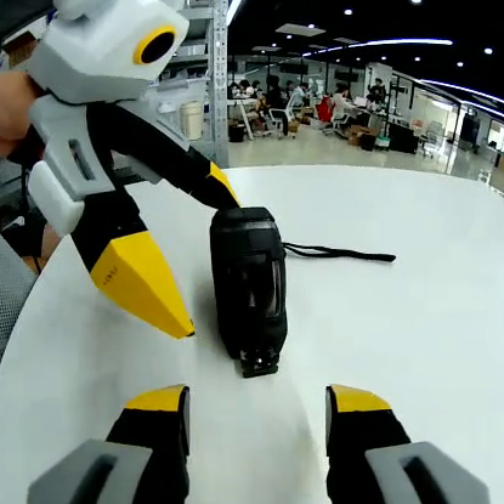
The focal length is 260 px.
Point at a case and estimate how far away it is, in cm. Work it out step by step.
Position in the image: (247, 286)
Edge pixels: (215, 294), (286, 289)
Apparent size = √((286 − 215)² + (294 − 289)²) = 71 px
Physical size ≈ 4.3 cm
Depth = focal length × physical size ÷ apparent size = 260 × 4.3 ÷ 71 = 15.7 cm
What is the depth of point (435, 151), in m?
3.980
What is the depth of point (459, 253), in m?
0.278
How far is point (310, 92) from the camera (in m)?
4.780
